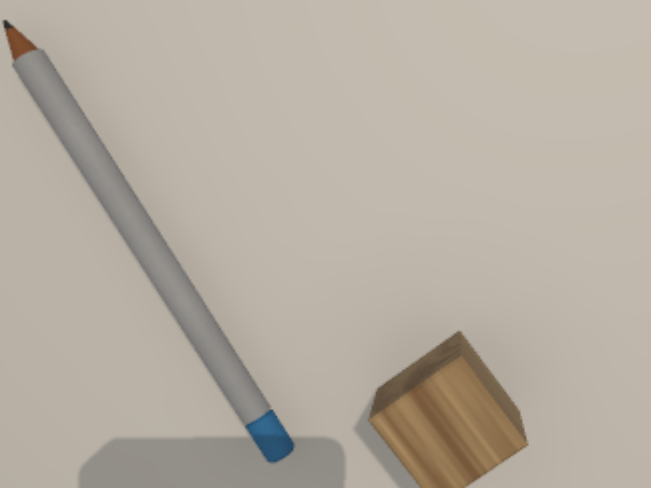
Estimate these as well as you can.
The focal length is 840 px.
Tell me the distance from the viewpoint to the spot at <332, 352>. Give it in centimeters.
23.5
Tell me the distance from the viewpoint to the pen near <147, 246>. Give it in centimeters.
23.0
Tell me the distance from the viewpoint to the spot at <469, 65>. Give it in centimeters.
22.0
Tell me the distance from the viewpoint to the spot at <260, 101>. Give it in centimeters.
22.9
